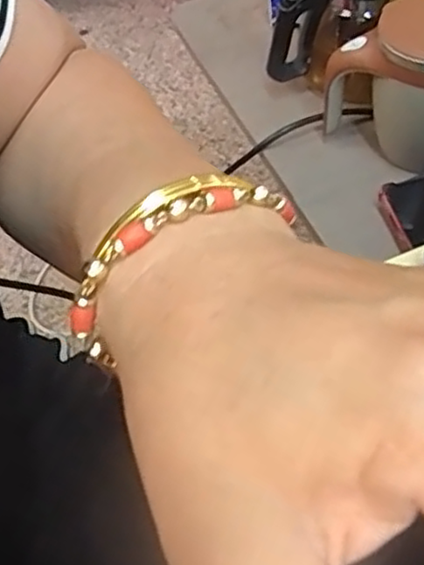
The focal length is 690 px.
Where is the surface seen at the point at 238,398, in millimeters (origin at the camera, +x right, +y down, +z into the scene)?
(5, 19, 121)

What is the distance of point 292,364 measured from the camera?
118mm

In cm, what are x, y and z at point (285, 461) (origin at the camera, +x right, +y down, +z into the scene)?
(1.2, 2.8, 11.4)

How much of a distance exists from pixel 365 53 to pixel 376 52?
0.011m

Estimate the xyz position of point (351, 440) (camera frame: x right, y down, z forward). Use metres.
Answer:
(0.021, 0.024, 0.108)

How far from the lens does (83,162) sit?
229mm

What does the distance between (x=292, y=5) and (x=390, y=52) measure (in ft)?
0.422

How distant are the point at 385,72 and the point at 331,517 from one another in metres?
0.452

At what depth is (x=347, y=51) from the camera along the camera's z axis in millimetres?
531

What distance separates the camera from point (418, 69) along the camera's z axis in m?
0.483

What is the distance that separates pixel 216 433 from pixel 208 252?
0.155 feet

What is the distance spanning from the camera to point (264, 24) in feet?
2.358

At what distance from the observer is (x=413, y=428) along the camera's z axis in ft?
0.332

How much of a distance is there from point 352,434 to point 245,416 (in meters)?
0.020

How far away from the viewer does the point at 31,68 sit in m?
0.267

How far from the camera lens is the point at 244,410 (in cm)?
11.9

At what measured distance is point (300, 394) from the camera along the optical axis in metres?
0.114
